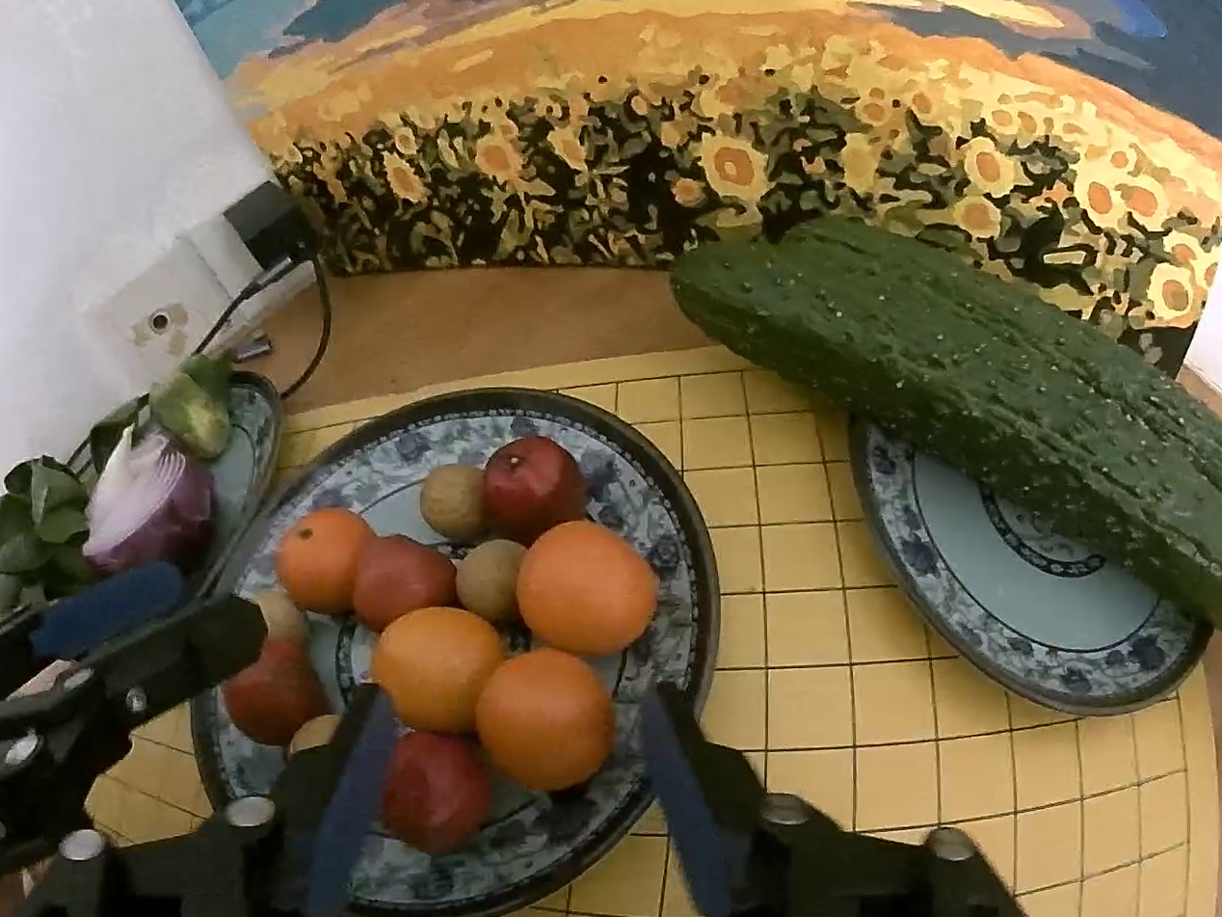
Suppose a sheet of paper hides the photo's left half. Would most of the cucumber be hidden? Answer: no
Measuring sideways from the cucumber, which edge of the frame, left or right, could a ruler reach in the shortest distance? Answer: right
